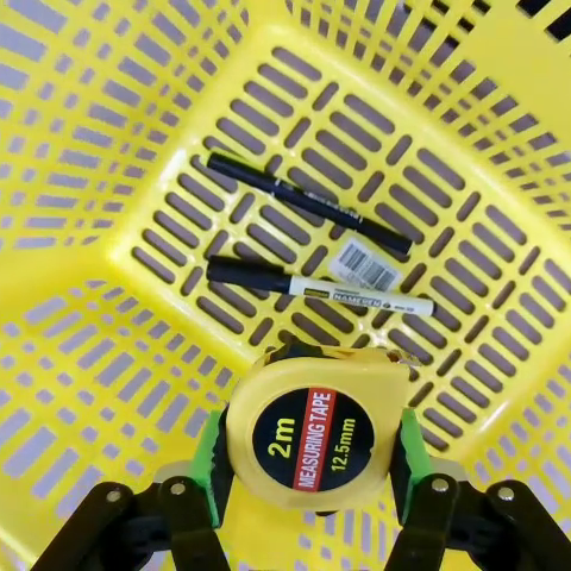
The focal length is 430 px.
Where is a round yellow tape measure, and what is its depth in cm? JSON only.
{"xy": [313, 435], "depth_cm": 13.0}
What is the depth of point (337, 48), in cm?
22.0
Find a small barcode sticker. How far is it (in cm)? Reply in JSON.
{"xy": [359, 269], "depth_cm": 25.5}
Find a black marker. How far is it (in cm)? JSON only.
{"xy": [308, 202], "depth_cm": 24.1}
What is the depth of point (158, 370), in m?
0.218
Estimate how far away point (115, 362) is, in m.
0.200
